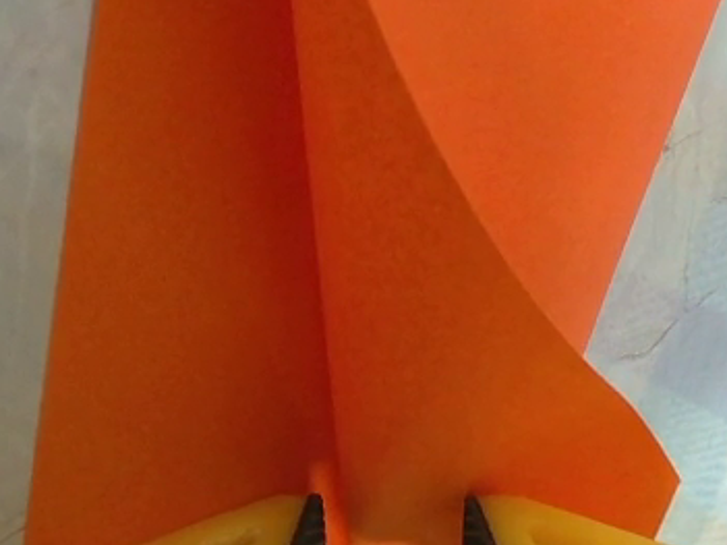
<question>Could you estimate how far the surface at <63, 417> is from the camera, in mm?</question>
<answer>65 mm</answer>
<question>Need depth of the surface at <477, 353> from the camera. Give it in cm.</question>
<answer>8.3 cm</answer>
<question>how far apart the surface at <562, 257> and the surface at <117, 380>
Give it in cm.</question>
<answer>7.1 cm</answer>
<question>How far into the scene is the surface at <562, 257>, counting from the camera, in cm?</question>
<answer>11.7 cm</answer>
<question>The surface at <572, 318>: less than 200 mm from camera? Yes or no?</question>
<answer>yes</answer>
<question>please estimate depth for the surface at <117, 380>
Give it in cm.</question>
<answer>6.7 cm</answer>
